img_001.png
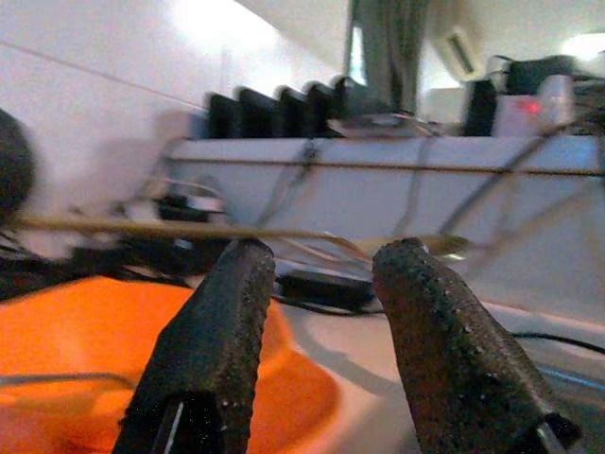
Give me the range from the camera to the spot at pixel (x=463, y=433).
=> Estimated at 6.1cm.
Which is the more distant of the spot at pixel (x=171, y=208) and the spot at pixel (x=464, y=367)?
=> The spot at pixel (x=171, y=208) is more distant.
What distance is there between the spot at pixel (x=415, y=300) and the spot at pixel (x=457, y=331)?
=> About 1.3cm apart.
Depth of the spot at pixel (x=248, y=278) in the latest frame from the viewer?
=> Approximately 7.8cm.
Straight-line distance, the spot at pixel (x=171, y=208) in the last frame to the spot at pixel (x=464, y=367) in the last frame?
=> Approximately 62.0cm.
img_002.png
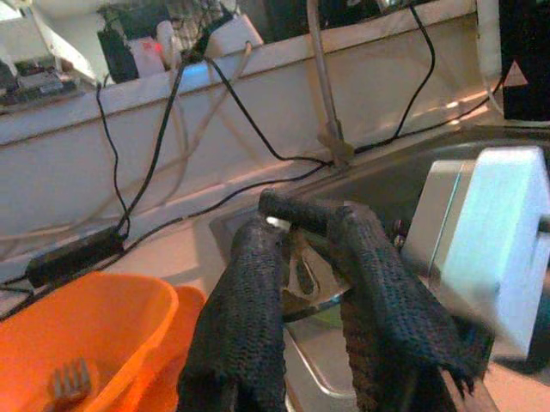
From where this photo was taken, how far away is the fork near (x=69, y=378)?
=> I'd estimate 27.1cm.
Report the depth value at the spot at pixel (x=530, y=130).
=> It's about 55.6cm away.
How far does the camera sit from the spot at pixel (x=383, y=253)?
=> Roughly 7.6cm from the viewpoint.
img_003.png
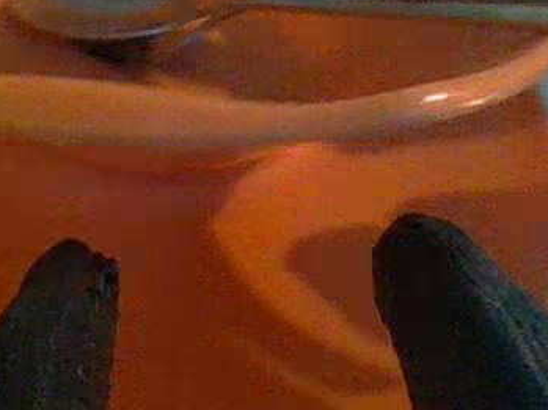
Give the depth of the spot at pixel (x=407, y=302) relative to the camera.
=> 9.3cm from the camera.
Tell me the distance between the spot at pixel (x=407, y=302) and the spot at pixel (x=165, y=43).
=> Straight line: 10.8cm.
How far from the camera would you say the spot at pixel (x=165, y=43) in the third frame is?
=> Approximately 17.0cm.
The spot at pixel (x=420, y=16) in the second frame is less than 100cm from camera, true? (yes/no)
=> Yes.
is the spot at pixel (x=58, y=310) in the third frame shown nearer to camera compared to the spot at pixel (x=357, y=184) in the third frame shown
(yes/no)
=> Yes.
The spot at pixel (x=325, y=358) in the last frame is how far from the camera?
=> Roughly 11.8cm from the viewpoint.
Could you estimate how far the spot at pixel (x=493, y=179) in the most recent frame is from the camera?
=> Roughly 15.7cm from the viewpoint.
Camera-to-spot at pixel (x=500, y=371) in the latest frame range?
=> It's roughly 7.1cm from the lens.
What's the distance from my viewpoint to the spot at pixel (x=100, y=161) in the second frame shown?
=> Roughly 52.4cm.
